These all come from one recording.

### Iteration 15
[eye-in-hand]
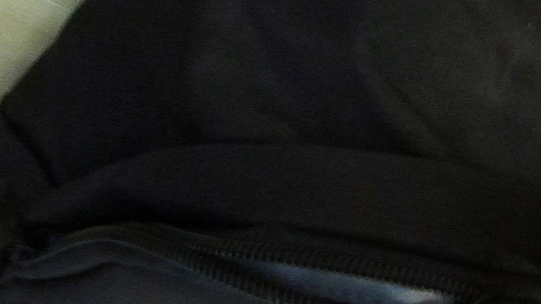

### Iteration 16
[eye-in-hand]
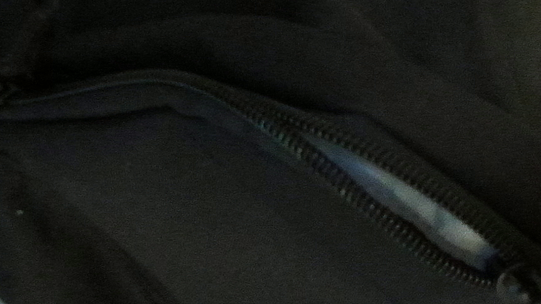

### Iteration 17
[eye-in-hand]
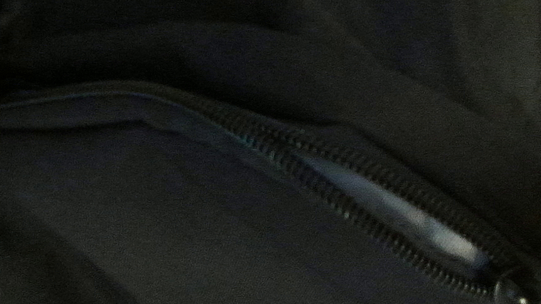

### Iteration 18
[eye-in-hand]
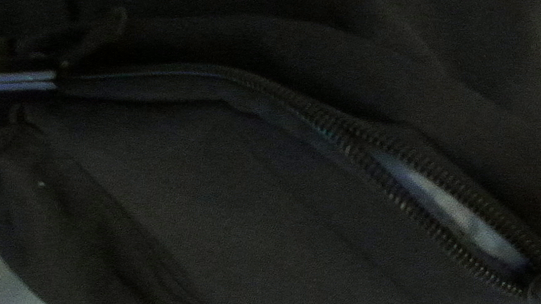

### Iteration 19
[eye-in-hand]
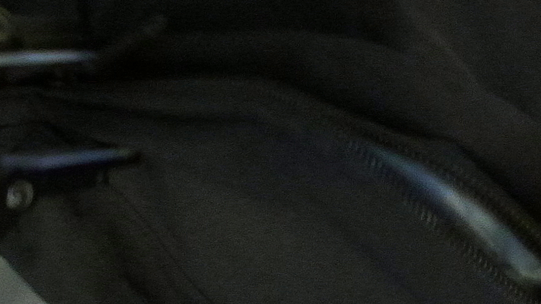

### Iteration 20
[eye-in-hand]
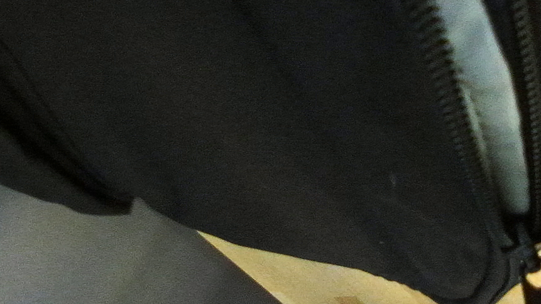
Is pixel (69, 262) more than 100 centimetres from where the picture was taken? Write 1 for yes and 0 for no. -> 0
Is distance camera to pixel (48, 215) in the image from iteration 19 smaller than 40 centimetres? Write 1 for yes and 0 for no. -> 1
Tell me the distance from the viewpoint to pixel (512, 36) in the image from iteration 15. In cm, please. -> 19.2 centimetres
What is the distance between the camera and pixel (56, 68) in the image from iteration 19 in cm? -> 23.5 centimetres
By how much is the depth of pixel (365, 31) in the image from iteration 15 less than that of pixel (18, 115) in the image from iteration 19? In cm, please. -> 4.9 centimetres
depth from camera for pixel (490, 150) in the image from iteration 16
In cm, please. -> 16.5 centimetres
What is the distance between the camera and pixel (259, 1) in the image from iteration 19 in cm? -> 24.3 centimetres
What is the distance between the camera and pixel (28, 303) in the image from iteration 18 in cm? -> 69.9 centimetres
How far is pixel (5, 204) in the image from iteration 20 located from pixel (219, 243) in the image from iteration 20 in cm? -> 21.1 centimetres
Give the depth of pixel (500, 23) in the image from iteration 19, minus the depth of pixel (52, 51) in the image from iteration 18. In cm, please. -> -3.4 centimetres
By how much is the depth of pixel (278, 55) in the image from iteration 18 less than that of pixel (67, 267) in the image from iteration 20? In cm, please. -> 48.8 centimetres
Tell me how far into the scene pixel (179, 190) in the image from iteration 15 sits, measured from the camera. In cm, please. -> 21.1 centimetres
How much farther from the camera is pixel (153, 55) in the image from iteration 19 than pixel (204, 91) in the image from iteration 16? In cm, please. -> 3.7 centimetres
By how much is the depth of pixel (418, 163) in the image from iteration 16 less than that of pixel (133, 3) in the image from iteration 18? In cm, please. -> 10.1 centimetres
